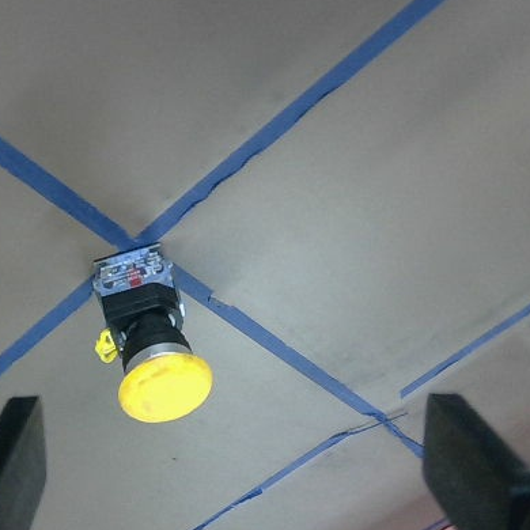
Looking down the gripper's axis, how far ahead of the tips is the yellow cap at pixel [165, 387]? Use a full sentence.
The forward offset of the yellow cap at pixel [165, 387] from the gripper's fingertips along the approach axis is 71 millimeters.

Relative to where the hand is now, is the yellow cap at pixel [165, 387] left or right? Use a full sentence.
Aligning the TCP with the yellow cap at pixel [165, 387] requires a shift to the left.

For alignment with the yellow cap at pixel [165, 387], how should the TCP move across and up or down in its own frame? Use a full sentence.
Aligning the claw with the yellow cap at pixel [165, 387] in the gripper frame takes 21 millimeters left and 27 millimeters down.

